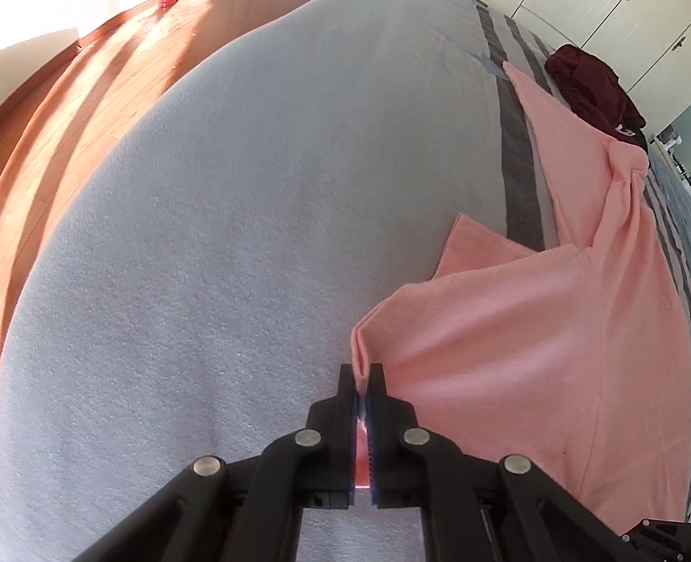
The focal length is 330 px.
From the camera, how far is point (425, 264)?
About 18.7 cm from the camera.
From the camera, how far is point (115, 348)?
About 12.3 cm from the camera.
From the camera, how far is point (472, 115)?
About 28.4 cm from the camera.
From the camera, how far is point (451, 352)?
About 16.0 cm from the camera.
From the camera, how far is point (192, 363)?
About 13.2 cm from the camera.
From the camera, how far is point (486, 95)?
About 31.8 cm from the camera.
